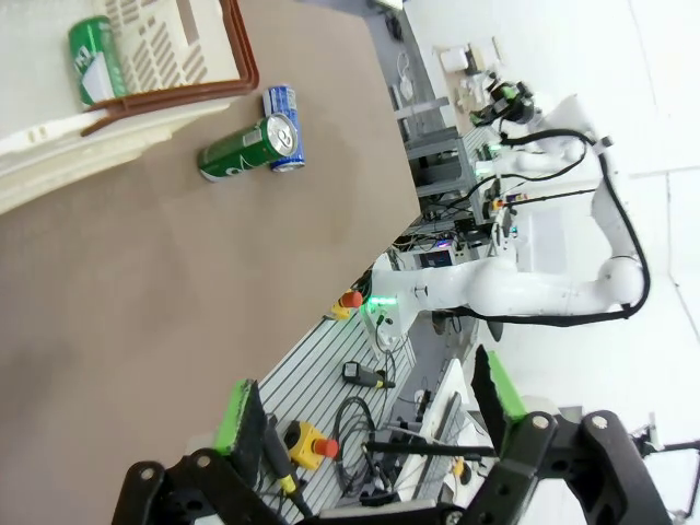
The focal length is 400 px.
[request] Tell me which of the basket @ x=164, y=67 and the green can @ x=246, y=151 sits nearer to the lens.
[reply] the basket
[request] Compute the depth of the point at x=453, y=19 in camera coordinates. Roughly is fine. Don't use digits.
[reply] three hundred sixty-one centimetres
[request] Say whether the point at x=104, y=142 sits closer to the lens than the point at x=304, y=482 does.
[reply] yes
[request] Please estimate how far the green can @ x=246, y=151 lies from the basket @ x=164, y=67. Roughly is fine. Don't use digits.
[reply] fourteen centimetres
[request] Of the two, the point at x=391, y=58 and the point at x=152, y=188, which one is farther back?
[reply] the point at x=391, y=58
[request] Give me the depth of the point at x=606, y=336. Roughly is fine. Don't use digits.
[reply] three hundred forty-six centimetres
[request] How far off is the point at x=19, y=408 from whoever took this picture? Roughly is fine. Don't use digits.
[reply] twenty-six centimetres
